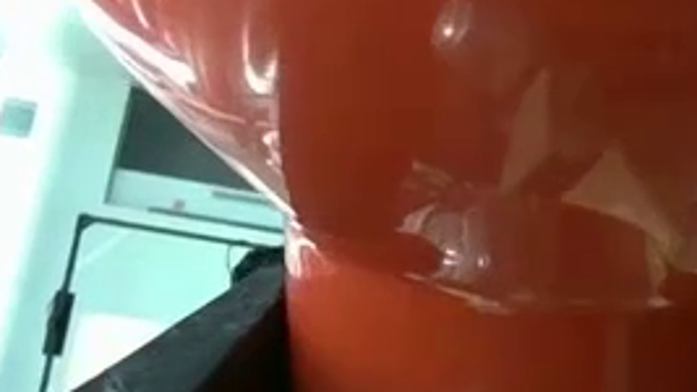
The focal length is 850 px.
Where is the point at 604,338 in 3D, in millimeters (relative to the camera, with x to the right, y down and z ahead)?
(22, 12, 71)

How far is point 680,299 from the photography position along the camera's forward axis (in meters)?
0.069

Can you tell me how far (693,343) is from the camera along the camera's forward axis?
7.3cm

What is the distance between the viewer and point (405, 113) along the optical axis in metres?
0.059

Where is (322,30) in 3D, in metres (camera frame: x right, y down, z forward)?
(-0.002, -0.011, 0.056)

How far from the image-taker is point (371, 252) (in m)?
0.072

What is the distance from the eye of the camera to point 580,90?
0.178 ft

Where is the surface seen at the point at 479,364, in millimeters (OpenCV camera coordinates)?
(12, 15, 74)

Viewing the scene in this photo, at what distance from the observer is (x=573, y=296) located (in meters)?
0.068

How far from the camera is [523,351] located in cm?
7.3

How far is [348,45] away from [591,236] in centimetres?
2.4

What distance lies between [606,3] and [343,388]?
48mm

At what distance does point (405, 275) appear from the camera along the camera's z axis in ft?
0.239

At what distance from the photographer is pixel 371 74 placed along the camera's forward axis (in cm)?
5.7
